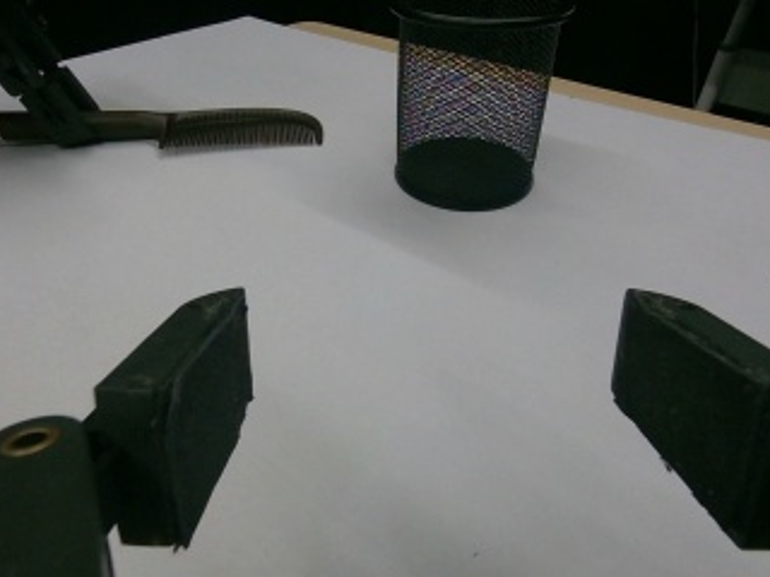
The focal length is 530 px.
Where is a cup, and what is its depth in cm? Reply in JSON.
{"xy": [477, 44], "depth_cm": 23.3}
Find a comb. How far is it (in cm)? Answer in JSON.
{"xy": [222, 126], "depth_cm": 35.2}
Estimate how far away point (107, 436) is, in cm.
6.3
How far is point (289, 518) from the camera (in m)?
0.16
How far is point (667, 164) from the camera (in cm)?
33.3
